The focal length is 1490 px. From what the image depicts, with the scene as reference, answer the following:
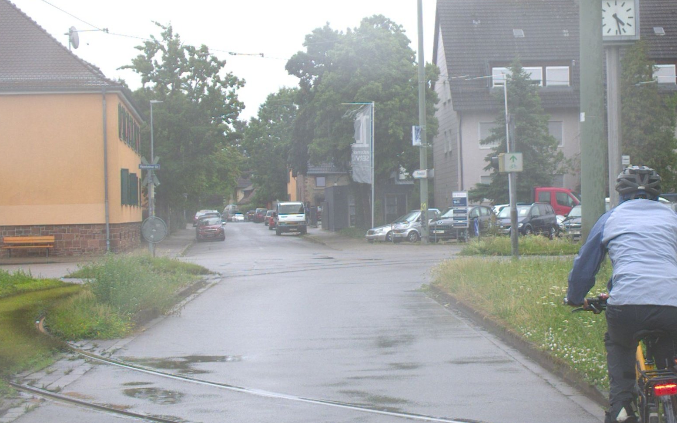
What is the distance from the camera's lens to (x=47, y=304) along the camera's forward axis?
80.7 feet

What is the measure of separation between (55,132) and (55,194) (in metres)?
2.46

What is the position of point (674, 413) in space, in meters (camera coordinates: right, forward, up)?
(1.32, 5.84, -0.79)

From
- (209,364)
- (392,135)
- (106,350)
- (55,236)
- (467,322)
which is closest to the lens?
(209,364)

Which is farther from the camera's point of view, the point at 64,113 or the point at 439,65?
the point at 439,65

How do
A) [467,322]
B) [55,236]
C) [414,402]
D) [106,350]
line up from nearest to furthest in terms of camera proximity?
[414,402], [106,350], [467,322], [55,236]

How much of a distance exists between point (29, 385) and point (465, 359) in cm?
437

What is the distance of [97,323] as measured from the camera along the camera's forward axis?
1910 cm

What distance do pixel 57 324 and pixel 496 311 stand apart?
605cm

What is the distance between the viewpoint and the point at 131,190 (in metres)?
60.5

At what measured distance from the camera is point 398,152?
3081 inches

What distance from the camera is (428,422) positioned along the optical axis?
1055cm

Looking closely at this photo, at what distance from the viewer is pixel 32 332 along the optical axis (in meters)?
18.4

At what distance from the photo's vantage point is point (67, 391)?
41.4 feet

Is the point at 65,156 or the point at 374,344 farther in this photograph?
the point at 65,156

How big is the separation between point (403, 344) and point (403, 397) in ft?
15.9

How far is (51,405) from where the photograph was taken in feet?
39.6

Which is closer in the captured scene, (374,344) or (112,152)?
(374,344)

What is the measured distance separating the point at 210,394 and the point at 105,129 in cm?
4861

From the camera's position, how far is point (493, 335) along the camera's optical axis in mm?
18151

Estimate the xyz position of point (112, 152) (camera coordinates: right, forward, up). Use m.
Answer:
(-9.14, 60.37, 2.39)

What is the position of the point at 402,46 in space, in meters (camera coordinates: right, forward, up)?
(3.37, 78.74, 8.65)

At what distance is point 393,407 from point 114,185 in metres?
49.7
